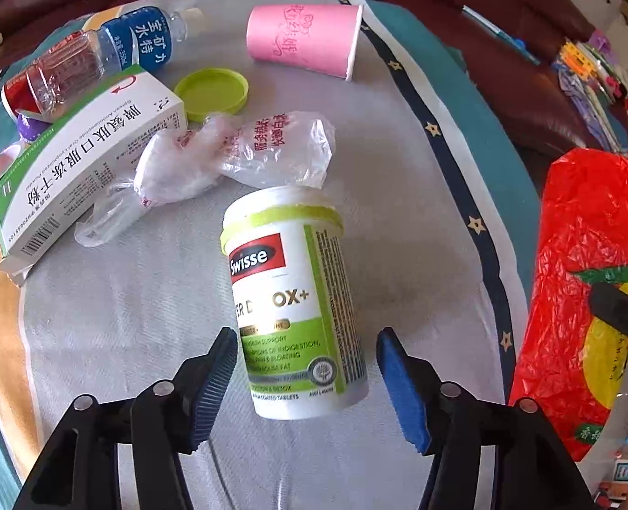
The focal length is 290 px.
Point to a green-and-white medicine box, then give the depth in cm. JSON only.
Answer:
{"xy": [85, 165], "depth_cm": 11.5}

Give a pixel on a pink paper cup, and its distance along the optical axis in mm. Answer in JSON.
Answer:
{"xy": [308, 39], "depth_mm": 166}

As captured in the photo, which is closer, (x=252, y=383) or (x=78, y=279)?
(x=252, y=383)

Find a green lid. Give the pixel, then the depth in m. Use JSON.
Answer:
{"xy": [211, 94], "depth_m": 0.180}

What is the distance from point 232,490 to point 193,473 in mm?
22

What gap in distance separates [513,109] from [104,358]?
2.496ft

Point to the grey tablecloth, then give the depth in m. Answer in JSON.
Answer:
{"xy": [136, 333], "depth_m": 0.125}

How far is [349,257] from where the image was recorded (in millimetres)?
162

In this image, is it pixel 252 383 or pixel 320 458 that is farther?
pixel 320 458

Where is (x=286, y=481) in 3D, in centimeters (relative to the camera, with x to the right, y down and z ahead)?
(-1.4, 11.9, 11.5)

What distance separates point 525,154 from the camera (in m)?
0.64

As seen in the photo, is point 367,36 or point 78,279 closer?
point 78,279

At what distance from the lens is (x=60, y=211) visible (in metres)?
0.12

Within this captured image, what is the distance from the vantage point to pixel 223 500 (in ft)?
0.34

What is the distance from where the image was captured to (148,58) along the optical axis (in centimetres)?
15.4

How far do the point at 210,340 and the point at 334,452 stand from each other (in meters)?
0.09

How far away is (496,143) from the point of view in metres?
0.23

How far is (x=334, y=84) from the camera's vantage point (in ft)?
0.69

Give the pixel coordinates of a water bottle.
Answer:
[99,63]

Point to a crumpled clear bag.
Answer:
(238, 156)

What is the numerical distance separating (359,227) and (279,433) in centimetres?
12.5

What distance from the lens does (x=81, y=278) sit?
4.94 inches

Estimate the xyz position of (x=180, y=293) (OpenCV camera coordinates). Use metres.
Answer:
(-0.070, 0.020, 0.137)
